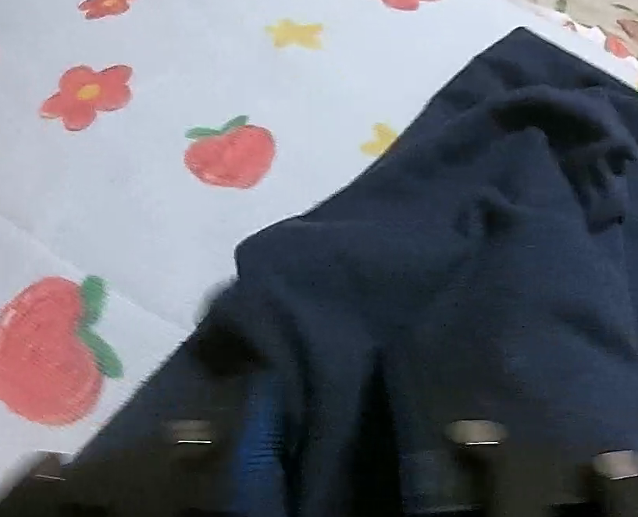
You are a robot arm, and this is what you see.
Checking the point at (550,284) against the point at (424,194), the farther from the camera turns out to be the point at (424,194).
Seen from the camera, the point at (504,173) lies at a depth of 6 inches.
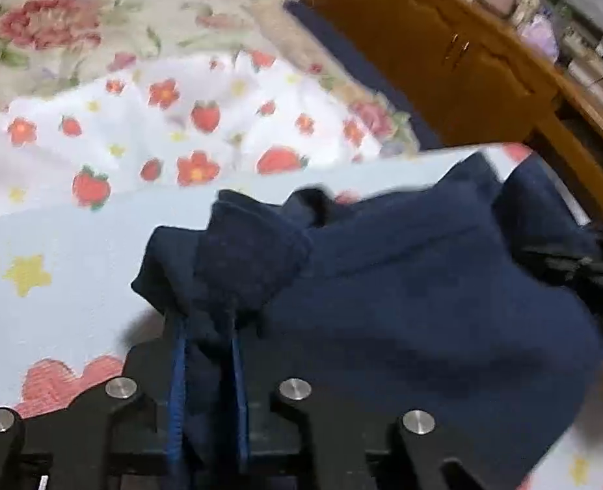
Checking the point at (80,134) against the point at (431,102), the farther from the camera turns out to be the point at (431,102).
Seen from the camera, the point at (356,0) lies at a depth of 57 inches.
